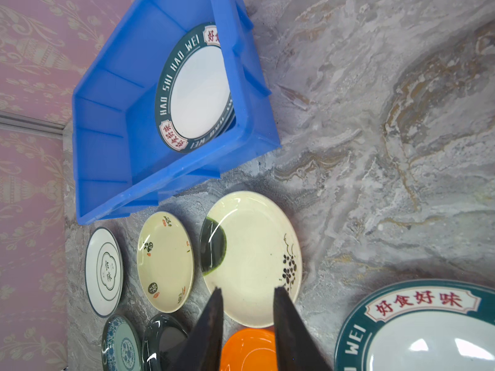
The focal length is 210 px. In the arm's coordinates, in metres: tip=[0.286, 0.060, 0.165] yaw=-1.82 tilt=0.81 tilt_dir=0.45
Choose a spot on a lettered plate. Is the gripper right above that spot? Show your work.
Lettered plate: at (439, 325)
Where the gripper would land: (245, 299)
Offset right in the image ~ 0.084 m
Offset up in the image ~ -0.050 m
Image right, in the arm's axes = (cos(yaw), sin(yaw)) = (cos(-1.82), sin(-1.82)) = (-0.247, -0.969)
Image up, in the arm's axes = (-sin(yaw), cos(yaw)) = (0.969, -0.247)
Move = offset right * image right + offset up * image up = 0.084 * (-0.247, -0.969) + (-0.050) * (0.969, -0.247) = (-0.069, -0.069) m
Goal = tip + move = (0.286, 0.060) + (-0.069, -0.069) = (0.217, -0.009) m
Length of the move = sqrt((-0.069)**2 + (-0.069)**2) = 0.098 m
Lined up (within 0.02 m)? 0.098 >= 0.02, so no
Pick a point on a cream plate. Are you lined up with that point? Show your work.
Cream plate: at (251, 256)
Where the gripper would land: (245, 299)
Offset right in the image ~ -0.096 m (measured in the arm's xy plane; from this camera angle, the point appears right of the landing spot)
Offset up in the image ~ -0.020 m (measured in the arm's xy plane; from this camera angle, the point appears above the landing spot)
Image right, in the arm's axes = (cos(yaw), sin(yaw)) = (cos(-1.82), sin(-1.82)) = (-0.247, -0.969)
Image up, in the arm's axes = (-sin(yaw), cos(yaw)) = (0.969, -0.247)
Move = offset right * image right + offset up * image up = -0.096 * (-0.247, -0.969) + (-0.020) * (0.969, -0.247) = (0.004, 0.098) m
Goal = tip + move = (0.286, 0.060) + (0.004, 0.098) = (0.290, 0.158) m
Length of the move = sqrt(0.004**2 + 0.098**2) = 0.098 m
Lined up (within 0.02 m)? 0.098 >= 0.02, so no
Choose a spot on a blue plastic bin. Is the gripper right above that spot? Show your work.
Blue plastic bin: at (129, 171)
Where the gripper would land: (245, 299)
Offset right in the image ~ -0.390 m
Offset up in the image ~ 0.111 m
Image right, in the arm's axes = (cos(yaw), sin(yaw)) = (cos(-1.82), sin(-1.82)) = (-0.247, -0.969)
Image up, in the arm's axes = (-sin(yaw), cos(yaw)) = (0.969, -0.247)
Move = offset right * image right + offset up * image up = -0.390 * (-0.247, -0.969) + 0.111 * (0.969, -0.247) = (0.204, 0.350) m
Goal = tip + move = (0.286, 0.060) + (0.204, 0.350) = (0.490, 0.410) m
Length of the move = sqrt(0.204**2 + 0.350**2) = 0.405 m
Lined up (within 0.02 m)? 0.405 >= 0.02, so no
